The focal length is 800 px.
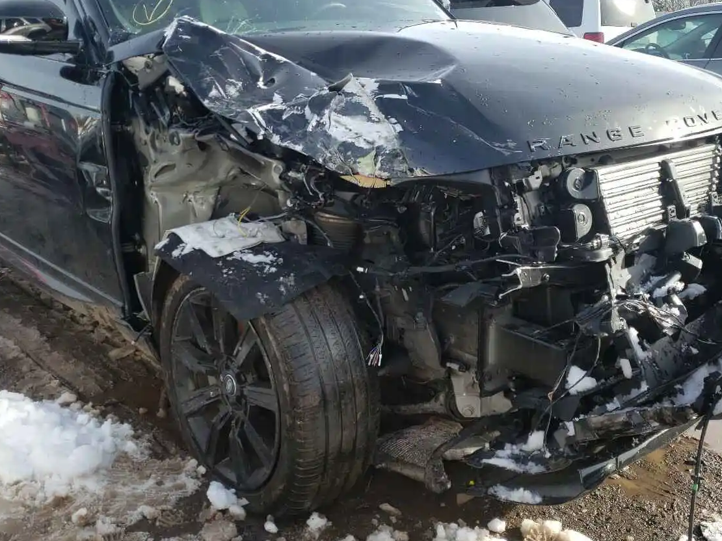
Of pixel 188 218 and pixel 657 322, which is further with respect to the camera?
pixel 188 218

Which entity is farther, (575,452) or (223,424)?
(223,424)

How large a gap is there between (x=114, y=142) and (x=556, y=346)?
170cm

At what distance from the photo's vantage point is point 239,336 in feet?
8.63

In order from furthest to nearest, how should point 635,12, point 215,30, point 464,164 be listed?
point 635,12 > point 215,30 > point 464,164

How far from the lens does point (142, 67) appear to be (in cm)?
266

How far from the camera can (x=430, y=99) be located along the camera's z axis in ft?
7.35

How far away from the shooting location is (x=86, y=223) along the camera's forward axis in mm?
3100

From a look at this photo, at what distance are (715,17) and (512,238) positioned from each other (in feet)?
20.6

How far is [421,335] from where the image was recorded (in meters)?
2.32

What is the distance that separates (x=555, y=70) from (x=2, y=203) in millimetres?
2671

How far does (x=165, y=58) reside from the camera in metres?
2.57

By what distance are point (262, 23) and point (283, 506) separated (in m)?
1.79

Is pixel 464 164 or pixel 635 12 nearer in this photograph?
pixel 464 164

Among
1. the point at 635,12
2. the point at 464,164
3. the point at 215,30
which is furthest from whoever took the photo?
the point at 635,12

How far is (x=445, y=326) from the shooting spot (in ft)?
7.47

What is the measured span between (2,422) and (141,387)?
66 cm

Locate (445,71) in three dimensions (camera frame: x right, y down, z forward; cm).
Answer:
(25, -59, 236)

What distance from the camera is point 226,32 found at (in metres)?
2.87

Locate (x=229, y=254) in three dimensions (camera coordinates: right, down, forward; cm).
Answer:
(-40, -5, 244)

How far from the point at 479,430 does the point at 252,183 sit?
3.49 ft

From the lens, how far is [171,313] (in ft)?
9.09

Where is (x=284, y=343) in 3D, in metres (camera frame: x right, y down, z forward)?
(-0.22, 0.21, 2.34)
